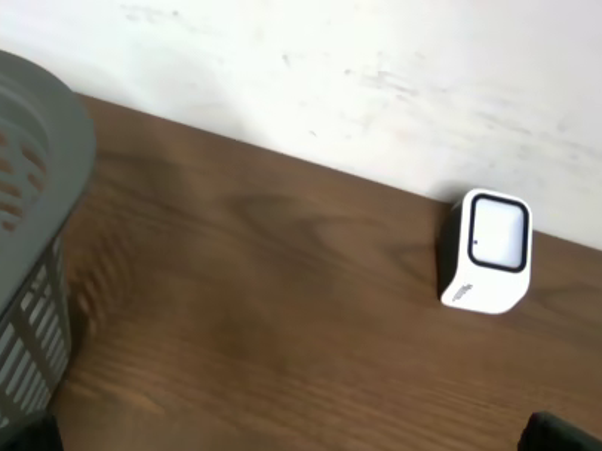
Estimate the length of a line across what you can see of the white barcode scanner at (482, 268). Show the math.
Actual size ≈ 14.0 cm
Endpoints: (481, 311), (486, 190)
Size in the image = √((486 − 481)² + (311 − 190)²) = 121 px
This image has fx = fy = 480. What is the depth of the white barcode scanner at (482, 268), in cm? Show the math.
Distance from the camera = focal length × actual size / size in the image = 480 × 14.0 / 121 = 55.5 cm
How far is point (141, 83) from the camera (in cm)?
58.6
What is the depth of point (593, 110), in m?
0.495
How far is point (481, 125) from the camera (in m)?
0.538
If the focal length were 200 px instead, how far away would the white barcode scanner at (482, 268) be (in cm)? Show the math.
Distance from the camera = focal length × actual size / size in the image = 200 × 14.0 / 121 = 23.1 cm
